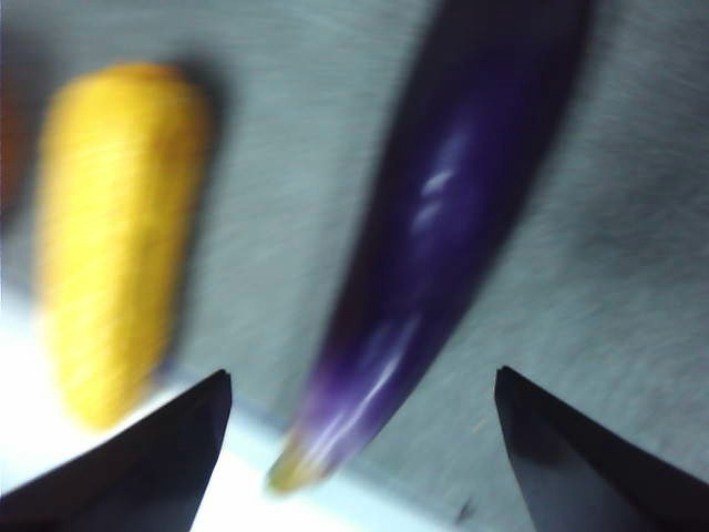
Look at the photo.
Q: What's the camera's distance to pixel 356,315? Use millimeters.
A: 167 mm
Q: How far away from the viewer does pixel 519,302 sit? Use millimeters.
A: 180 mm
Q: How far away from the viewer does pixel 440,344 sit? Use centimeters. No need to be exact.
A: 17 cm
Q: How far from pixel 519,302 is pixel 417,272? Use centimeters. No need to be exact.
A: 5 cm
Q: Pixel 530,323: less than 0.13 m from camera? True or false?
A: False
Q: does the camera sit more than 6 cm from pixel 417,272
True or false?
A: True
